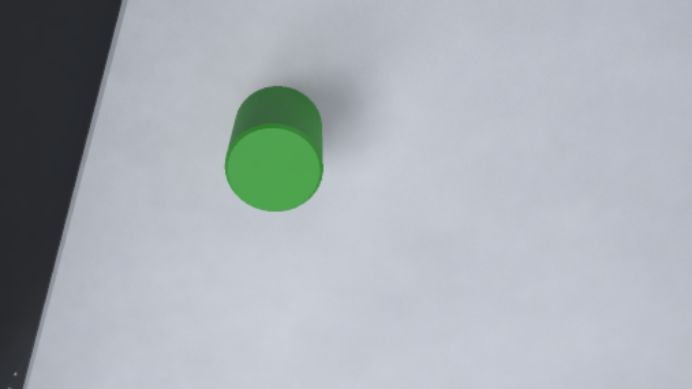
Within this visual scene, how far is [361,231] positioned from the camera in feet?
0.888

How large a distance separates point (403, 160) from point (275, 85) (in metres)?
0.053

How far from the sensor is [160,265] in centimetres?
27.5

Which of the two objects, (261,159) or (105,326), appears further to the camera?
(105,326)

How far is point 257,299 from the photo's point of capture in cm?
28.4

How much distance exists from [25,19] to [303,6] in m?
0.300

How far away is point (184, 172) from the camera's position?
25.6cm

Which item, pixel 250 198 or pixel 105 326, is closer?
pixel 250 198

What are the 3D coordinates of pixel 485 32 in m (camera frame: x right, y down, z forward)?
(0.045, -0.053, 0.236)

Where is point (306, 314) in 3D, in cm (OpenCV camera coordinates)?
(-1.6, 4.9, 28.9)

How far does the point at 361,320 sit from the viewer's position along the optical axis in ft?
0.954

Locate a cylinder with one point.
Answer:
[276,150]

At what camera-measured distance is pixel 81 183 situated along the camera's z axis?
25.6 cm

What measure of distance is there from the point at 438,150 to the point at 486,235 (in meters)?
0.041

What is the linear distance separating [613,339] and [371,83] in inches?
6.00

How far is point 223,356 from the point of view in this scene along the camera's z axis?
29.8 cm

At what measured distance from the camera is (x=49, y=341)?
0.953 feet
